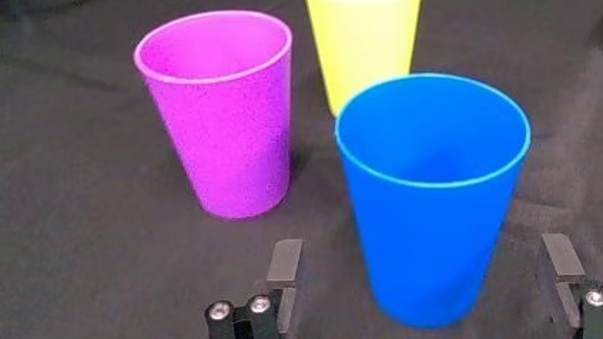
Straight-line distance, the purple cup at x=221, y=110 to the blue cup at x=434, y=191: 10 centimetres.
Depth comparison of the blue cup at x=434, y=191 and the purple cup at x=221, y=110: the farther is the purple cup.
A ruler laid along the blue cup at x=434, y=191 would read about 9 centimetres.
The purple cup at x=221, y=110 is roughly 5 centimetres across.
